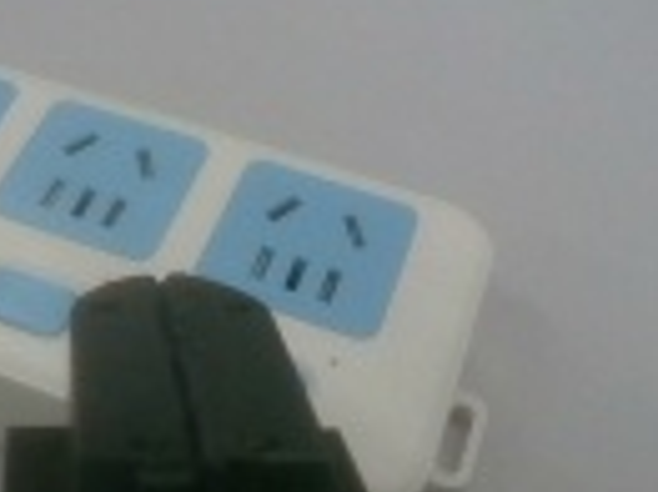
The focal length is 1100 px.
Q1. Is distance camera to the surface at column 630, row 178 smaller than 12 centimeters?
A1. no

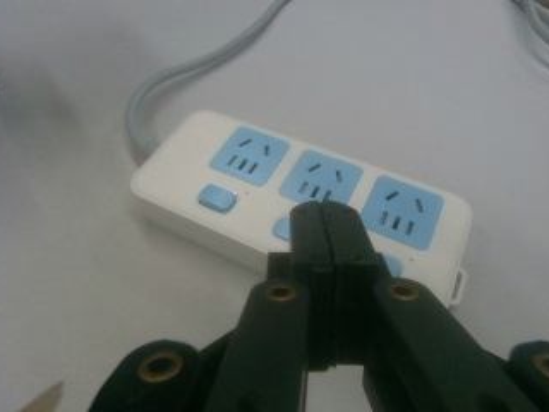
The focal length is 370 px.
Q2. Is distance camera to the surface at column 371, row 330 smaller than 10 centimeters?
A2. yes

